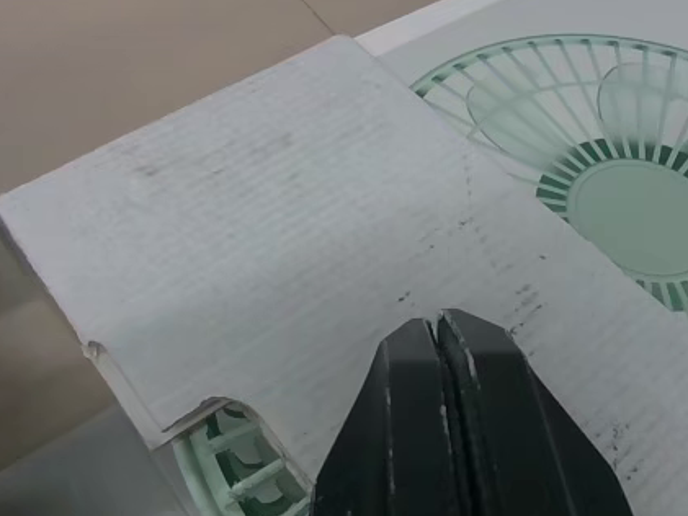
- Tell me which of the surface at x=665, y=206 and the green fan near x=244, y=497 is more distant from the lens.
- The surface at x=665, y=206
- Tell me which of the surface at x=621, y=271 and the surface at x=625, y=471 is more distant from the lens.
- The surface at x=621, y=271
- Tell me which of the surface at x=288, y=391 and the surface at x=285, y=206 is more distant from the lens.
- The surface at x=285, y=206
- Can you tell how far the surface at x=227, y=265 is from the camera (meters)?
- 0.116m
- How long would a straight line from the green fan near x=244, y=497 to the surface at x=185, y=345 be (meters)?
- 0.026m
